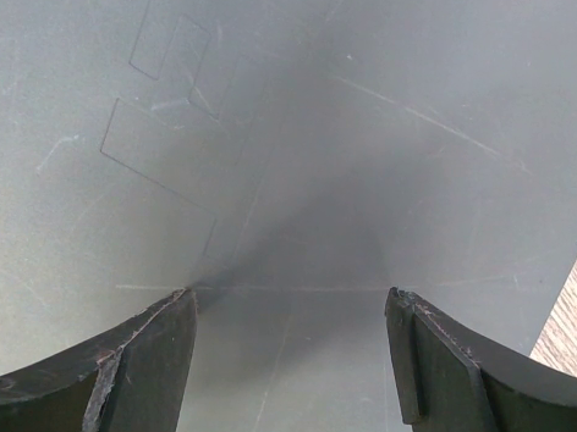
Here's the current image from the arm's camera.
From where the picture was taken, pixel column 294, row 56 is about 6 inches away.
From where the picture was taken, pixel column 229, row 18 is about 6 inches away.
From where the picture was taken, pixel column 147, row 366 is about 4 inches away.
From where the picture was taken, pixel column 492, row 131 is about 6 inches away.
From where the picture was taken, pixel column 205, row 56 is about 6 inches away.
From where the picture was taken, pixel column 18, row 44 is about 5 inches away.
